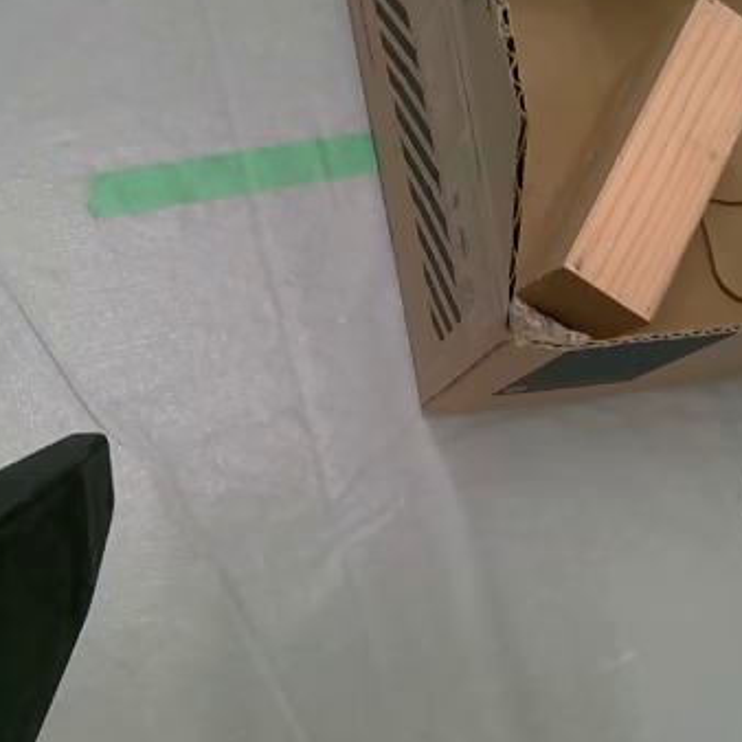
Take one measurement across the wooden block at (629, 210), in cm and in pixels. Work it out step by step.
Physical size ~ 12.9 cm
Endpoints: (576, 327), (725, 4)
Size in pixels = sqrt((725 - 576)**2 + (327 - 4)**2) = 356 px
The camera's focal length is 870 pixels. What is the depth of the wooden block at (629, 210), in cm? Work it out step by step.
Distance from the camera = focal length * physical size / size in pixels = 870 * 12.9 / 356 = 31.5 cm
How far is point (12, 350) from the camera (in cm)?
30.7
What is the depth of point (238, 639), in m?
0.290
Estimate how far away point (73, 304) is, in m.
0.315
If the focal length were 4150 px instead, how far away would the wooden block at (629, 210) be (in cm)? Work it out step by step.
Distance from the camera = focal length * physical size / size in pixels = 4150 * 12.9 / 356 = 150.4 cm
